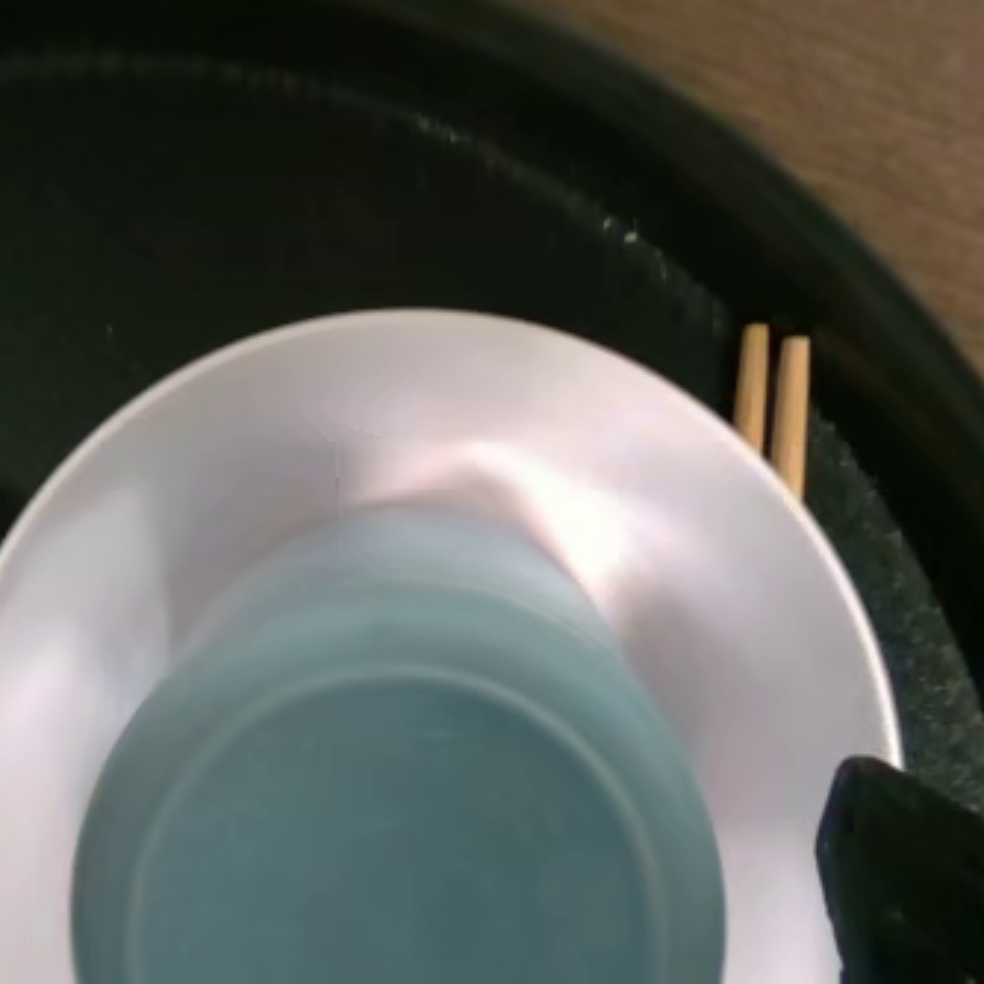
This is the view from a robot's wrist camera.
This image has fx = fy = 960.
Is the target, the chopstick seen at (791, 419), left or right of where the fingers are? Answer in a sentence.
The side of the gripper that the chopstick seen at (791, 419) is on is the right.
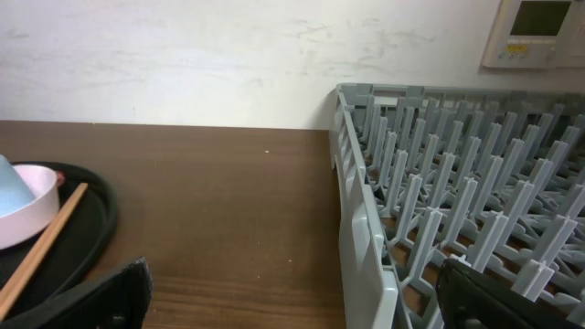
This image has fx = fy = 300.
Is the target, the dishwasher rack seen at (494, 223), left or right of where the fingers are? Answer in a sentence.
The side of the gripper that the dishwasher rack seen at (494, 223) is on is the right.
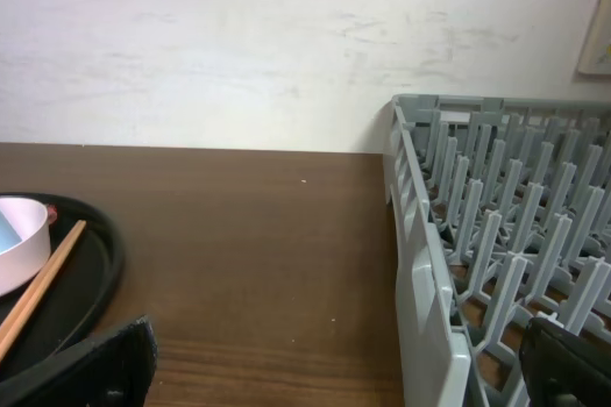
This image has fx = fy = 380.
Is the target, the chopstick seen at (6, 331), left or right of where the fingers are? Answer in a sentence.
The side of the gripper that the chopstick seen at (6, 331) is on is the left.
